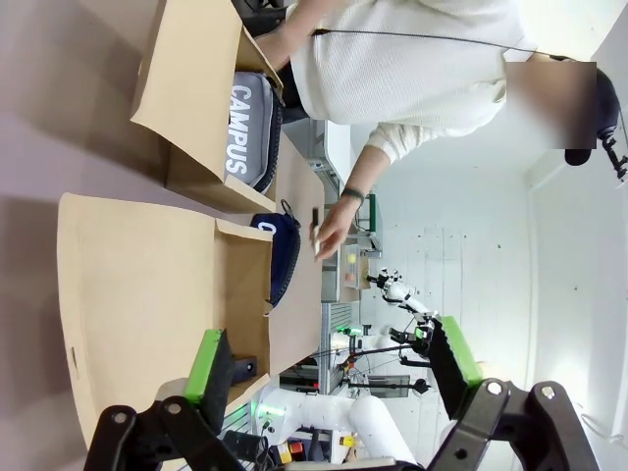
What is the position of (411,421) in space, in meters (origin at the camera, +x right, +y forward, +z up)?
(0.944, 3.046, -1.743)

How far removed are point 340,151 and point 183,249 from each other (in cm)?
137.8

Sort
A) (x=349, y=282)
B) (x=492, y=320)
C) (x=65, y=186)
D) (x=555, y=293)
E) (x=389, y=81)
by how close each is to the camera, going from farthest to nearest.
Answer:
(x=492, y=320), (x=555, y=293), (x=349, y=282), (x=389, y=81), (x=65, y=186)

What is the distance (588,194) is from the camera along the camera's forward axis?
2.302m

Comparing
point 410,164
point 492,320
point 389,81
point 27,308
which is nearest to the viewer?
point 27,308

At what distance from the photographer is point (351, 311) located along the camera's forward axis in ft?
9.372

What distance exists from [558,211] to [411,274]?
1.600m

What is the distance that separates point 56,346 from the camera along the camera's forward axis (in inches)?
10.21

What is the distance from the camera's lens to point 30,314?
9.25 inches

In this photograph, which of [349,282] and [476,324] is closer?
[349,282]

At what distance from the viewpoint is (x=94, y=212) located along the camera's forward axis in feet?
0.759

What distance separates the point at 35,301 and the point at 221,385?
0.244m

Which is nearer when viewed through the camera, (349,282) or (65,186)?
(65,186)

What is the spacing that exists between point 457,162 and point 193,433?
3740 mm

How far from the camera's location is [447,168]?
11.593 ft

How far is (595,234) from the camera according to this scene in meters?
2.198

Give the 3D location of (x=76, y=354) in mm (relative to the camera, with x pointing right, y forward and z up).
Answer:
(-166, 201, -80)

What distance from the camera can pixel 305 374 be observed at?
2.288 meters

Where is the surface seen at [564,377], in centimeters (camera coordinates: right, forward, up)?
(213.3, 233.4, -116.1)

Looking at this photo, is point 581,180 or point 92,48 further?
point 581,180

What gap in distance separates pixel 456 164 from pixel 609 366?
2435 mm

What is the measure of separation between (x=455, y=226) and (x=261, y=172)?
10.725ft

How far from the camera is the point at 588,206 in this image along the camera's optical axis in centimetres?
230.3
